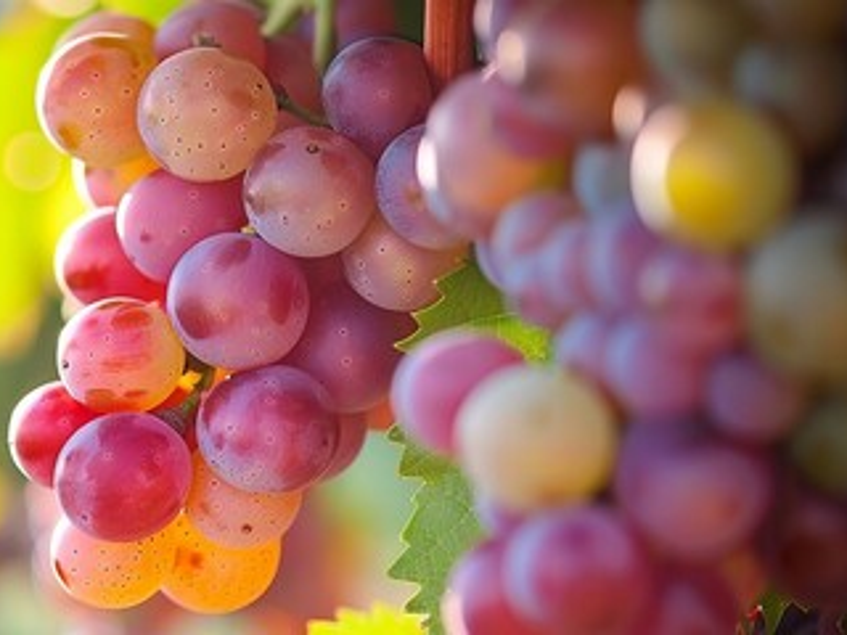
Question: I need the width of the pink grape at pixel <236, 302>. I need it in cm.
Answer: 2 cm

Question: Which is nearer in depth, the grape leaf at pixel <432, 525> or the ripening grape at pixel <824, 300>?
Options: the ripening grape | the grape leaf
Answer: the ripening grape

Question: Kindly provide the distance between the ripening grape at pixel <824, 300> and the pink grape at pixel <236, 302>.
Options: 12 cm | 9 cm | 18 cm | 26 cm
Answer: 12 cm

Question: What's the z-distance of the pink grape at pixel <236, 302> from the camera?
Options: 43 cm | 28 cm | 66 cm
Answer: 43 cm

